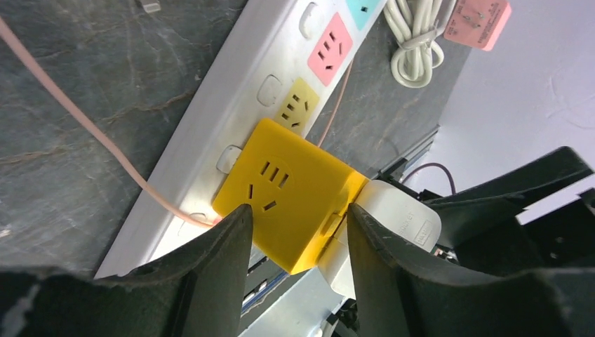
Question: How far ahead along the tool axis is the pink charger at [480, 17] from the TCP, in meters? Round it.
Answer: 0.32

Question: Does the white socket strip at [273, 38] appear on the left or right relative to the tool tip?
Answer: left

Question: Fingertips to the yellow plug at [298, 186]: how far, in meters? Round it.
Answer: 0.01

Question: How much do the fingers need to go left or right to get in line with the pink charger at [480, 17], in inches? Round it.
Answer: right 9

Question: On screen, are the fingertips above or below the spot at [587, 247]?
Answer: above

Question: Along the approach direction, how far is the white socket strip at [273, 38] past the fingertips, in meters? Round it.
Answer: 0.06

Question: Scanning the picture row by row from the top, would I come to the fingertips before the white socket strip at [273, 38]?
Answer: no

